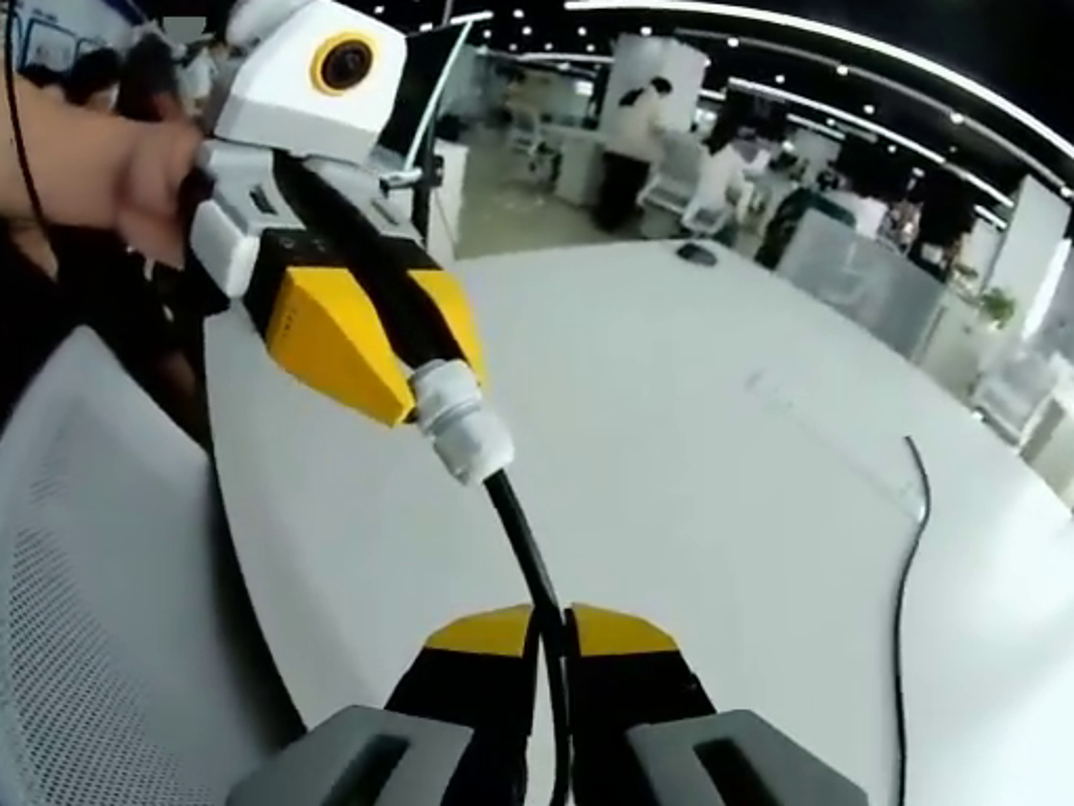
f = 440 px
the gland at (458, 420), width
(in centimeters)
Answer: ~1.7 cm.
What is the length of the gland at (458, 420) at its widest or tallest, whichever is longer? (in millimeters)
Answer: ~33 mm.
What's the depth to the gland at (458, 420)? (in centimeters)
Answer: ~11.0 cm.
